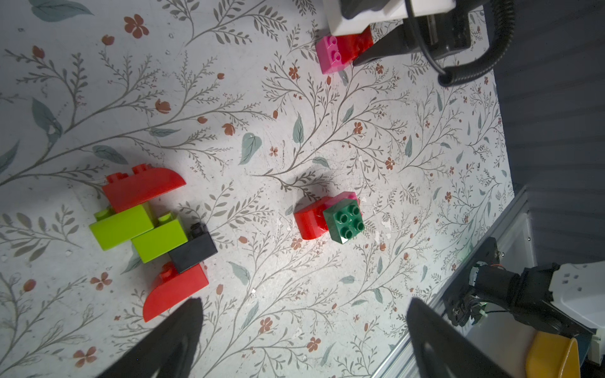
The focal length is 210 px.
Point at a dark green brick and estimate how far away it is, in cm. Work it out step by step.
Position in the image: (343, 215)
Edges: (328, 226), (361, 215)
Size in pixels = √((361 − 328)² + (226 − 215)²) = 35 px
Real size ≈ 3.6 cm
Depth = focal length × real size / size in pixels = 210 × 3.6 / 35 = 21.6 cm
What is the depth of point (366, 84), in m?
0.287
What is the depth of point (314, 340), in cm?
26.1
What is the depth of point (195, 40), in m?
0.191
